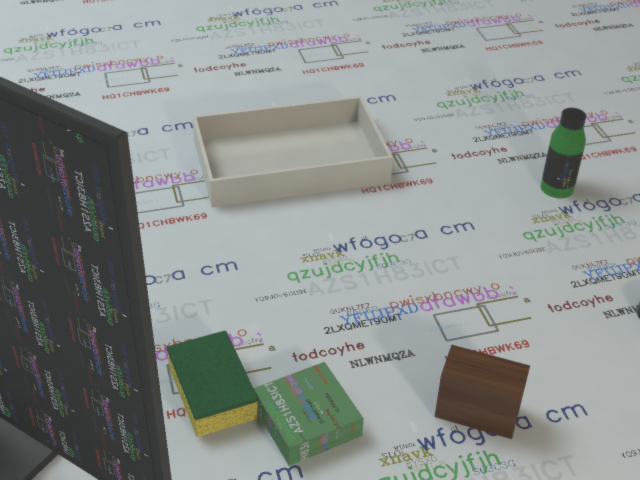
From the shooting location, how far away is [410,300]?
1.102 meters

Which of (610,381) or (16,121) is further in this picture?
(610,381)

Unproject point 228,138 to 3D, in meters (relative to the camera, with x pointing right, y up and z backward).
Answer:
(-0.124, 0.138, -1.326)

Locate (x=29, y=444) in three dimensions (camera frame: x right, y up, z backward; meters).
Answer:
(-0.276, -0.194, -0.929)

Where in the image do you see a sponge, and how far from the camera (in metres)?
[212,383], 0.961 metres

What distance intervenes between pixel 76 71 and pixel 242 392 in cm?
69.9

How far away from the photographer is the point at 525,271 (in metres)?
1.143

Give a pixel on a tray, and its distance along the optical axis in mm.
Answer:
(289,148), 1312 mm

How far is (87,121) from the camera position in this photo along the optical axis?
530mm

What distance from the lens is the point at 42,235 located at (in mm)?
620

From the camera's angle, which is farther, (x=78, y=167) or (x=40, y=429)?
(x=40, y=429)

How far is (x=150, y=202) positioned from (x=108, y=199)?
675mm

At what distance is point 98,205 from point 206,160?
2.178 ft

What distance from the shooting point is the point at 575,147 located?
1197 mm

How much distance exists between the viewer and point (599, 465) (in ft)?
3.078

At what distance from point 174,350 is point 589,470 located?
42.3 centimetres

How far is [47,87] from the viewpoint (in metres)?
1.416

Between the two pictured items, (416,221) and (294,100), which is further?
(294,100)

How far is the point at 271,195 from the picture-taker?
1.230 m
